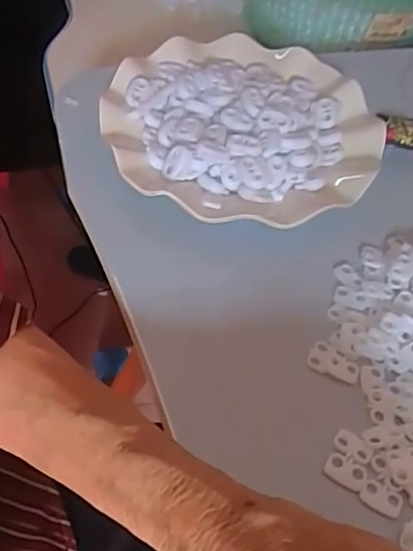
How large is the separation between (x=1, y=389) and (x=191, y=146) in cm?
18.7

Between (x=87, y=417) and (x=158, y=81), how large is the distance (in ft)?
0.833

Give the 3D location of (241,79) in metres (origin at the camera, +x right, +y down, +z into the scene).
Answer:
(0.022, -0.132, 0.402)

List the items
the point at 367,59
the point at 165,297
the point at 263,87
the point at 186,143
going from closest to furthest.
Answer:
the point at 165,297 → the point at 186,143 → the point at 263,87 → the point at 367,59

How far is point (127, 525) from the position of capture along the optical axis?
221mm

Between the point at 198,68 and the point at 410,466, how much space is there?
0.286 meters

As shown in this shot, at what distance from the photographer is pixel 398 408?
28.9cm

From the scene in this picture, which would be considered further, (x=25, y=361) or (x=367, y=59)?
(x=367, y=59)

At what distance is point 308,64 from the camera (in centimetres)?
42.6

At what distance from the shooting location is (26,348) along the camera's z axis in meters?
0.253

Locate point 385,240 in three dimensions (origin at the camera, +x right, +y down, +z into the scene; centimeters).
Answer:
(10.7, -2.1, 36.2)

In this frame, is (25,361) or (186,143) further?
(186,143)

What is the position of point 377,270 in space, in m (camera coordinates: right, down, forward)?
(0.097, -0.002, 0.342)

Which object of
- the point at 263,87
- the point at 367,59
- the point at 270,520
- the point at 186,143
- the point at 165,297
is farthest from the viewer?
the point at 367,59

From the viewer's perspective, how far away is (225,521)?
19.4cm

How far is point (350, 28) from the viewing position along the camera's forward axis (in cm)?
54.4

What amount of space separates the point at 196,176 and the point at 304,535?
0.224 m

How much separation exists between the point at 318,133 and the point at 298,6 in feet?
0.722

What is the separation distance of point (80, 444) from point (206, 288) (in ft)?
0.410

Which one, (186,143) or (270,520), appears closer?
(270,520)

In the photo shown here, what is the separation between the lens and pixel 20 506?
0.404 m

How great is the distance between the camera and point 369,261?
34.8 centimetres

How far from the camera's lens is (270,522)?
0.191 metres
